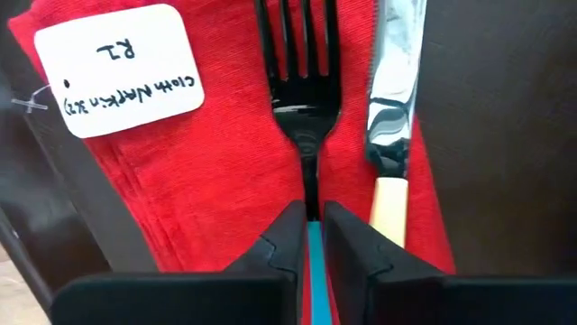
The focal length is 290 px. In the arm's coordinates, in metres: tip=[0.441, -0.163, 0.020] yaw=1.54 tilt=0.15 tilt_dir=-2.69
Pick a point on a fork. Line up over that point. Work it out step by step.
Fork: at (305, 95)
Going straight down, the gripper lands at: (317, 206)
Offset right in the picture ≈ -0.005 m
Offset up in the picture ≈ 0.044 m
Picture right, in the arm's axes = (cos(yaw), sin(yaw)) = (cos(1.54), sin(1.54)) = (0.031, 1.000)
Picture up, in the arm's axes = (-sin(yaw), cos(yaw)) = (-1.000, 0.031)
Move = offset right × picture right + offset up × picture up = -0.005 × (0.031, 1.000) + 0.044 × (-1.000, 0.031) = (-0.044, -0.004) m
Goal = tip + move = (0.441, -0.163) + (-0.044, -0.004) = (0.397, -0.167) m
Distance to move = √((-0.044)² + (-0.004)²) = 0.044 m
Lined up already (within 0.02 m)? 0.044 ≥ 0.02, so no
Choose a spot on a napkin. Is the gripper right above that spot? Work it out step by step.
Napkin: at (201, 168)
Going straight down, the gripper lands at: (317, 206)
Offset right in the picture ≈ -0.047 m
Offset up in the picture ≈ 0.016 m
Picture right, in the arm's axes = (cos(yaw), sin(yaw)) = (cos(1.54), sin(1.54)) = (0.031, 1.000)
Picture up, in the arm's axes = (-sin(yaw), cos(yaw)) = (-1.000, 0.031)
Move = offset right × picture right + offset up × picture up = -0.047 × (0.031, 1.000) + 0.016 × (-1.000, 0.031) = (-0.017, -0.047) m
Goal = tip + move = (0.441, -0.163) + (-0.017, -0.047) = (0.424, -0.210) m
Distance to move = √((-0.017)² + (-0.047)²) = 0.050 m
Lined up (within 0.02 m)? 0.050 ≥ 0.02, so no
